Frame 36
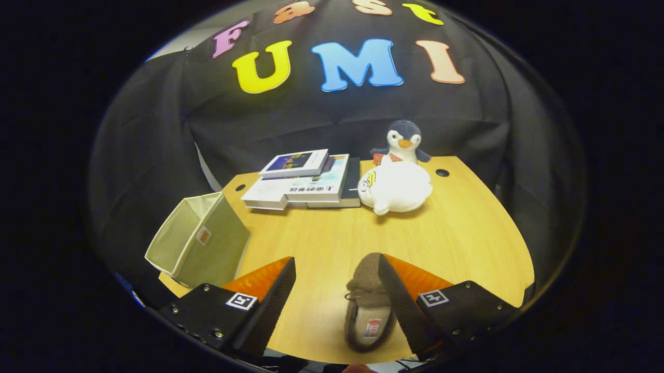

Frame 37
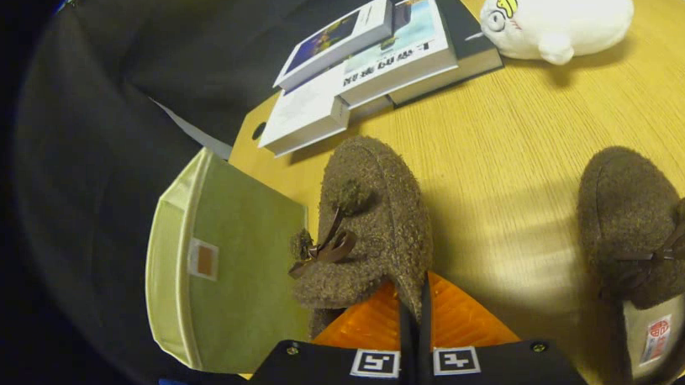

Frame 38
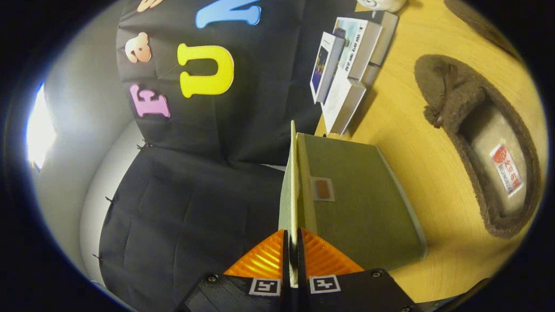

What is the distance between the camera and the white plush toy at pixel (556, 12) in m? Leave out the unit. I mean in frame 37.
0.15
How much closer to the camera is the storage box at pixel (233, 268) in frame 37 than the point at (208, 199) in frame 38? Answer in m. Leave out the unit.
0.65
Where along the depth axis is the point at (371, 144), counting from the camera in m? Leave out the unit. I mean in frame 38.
0.32
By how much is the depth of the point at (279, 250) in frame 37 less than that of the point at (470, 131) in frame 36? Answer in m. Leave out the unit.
0.22
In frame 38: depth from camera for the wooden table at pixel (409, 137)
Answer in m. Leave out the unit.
0.23
